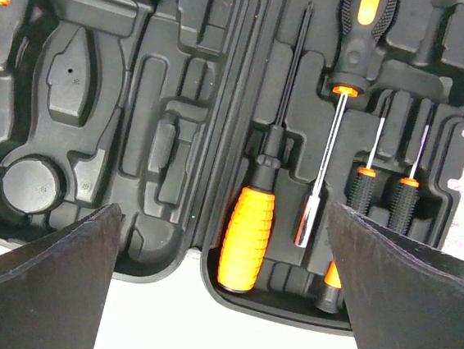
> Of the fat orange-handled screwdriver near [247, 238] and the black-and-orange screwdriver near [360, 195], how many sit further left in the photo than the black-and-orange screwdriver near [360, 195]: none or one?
one
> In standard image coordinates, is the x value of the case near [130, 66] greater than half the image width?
no
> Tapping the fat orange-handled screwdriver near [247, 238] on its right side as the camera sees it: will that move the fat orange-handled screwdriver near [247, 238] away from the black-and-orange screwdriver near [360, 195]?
yes
